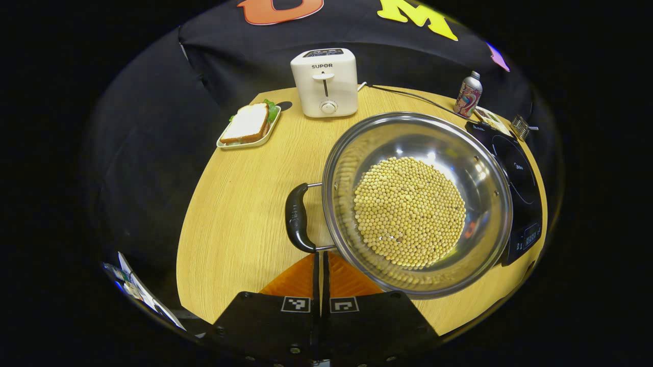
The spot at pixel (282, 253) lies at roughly 19.4 cm from the camera.
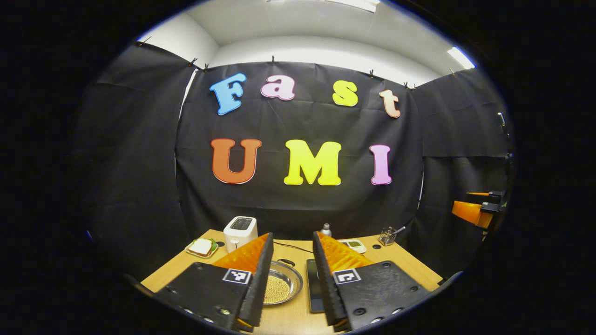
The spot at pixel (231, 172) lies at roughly 78.0 cm from the camera.
